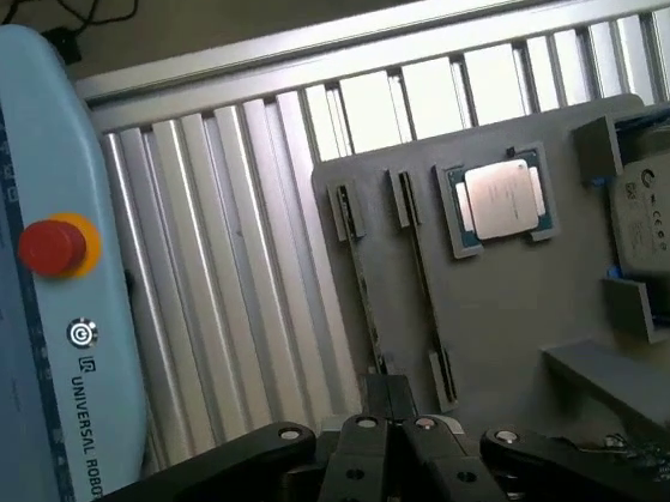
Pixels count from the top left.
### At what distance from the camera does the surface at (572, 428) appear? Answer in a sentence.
It's about 29.0 cm away.

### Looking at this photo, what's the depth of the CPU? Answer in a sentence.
It's about 27.3 cm away.

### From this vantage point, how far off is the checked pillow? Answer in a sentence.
I don't see a checked pillow.

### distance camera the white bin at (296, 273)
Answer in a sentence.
This photo doesn't show any white bin.

